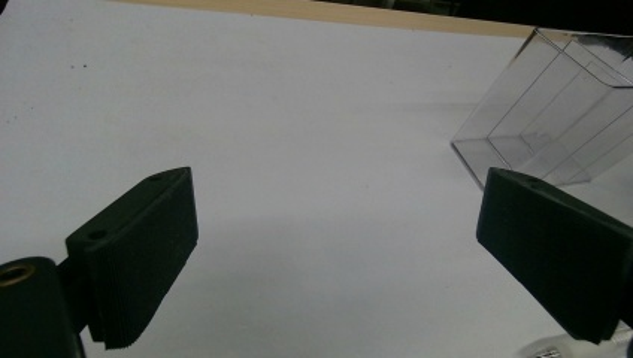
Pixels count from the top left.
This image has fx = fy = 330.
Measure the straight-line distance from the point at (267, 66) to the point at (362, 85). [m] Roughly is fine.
0.09m.

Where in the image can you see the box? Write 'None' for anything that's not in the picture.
(553, 127)

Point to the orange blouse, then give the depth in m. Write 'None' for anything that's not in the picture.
None

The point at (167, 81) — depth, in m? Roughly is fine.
0.25m.

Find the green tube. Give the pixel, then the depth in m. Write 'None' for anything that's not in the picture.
None

